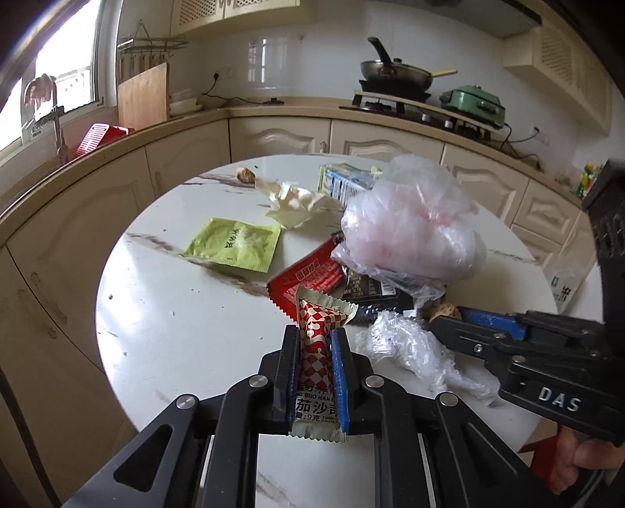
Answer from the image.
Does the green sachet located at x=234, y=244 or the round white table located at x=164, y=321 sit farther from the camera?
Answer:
green sachet
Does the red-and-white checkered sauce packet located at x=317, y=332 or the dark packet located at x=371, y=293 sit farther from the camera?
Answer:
dark packet
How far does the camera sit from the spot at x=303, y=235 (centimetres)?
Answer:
28.5
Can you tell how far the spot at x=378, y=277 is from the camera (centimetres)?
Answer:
20.0
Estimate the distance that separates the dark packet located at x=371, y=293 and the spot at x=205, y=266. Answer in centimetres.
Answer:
17.2
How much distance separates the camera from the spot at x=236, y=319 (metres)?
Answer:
0.202
